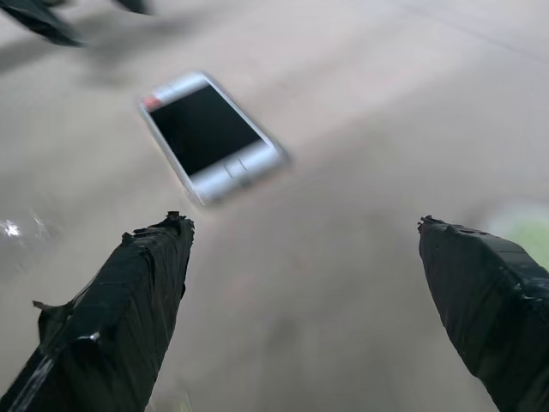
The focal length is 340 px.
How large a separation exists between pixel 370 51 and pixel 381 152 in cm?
10.8

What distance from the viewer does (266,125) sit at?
0.740 ft

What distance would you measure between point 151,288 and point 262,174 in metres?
0.138

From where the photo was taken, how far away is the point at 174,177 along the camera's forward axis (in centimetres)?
21.2

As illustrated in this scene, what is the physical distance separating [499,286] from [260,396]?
0.086 metres

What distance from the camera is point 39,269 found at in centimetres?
18.5

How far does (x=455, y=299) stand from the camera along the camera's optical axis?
0.079m

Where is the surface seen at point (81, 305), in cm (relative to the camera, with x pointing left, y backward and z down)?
(3.3, -5.8, 1.7)

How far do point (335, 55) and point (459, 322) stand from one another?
0.234 metres

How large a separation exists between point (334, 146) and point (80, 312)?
0.558 ft

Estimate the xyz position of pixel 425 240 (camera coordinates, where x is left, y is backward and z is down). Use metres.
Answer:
(-0.044, -0.095, 0.010)

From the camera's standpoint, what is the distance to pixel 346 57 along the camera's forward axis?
0.843 feet

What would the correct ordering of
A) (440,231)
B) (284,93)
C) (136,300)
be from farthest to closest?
(284,93) > (440,231) > (136,300)

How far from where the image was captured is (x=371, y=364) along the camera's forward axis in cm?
10.4

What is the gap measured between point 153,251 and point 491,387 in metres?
0.074

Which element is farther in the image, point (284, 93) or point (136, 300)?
point (284, 93)

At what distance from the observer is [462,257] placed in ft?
0.255

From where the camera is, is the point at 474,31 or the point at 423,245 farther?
the point at 474,31

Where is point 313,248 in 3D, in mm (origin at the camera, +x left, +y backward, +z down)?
(-21, -160, 20)

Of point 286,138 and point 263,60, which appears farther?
point 263,60

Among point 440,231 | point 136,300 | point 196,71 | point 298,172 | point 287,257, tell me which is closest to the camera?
point 136,300

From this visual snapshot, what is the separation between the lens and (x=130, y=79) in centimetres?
29.5

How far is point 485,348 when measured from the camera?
0.223ft
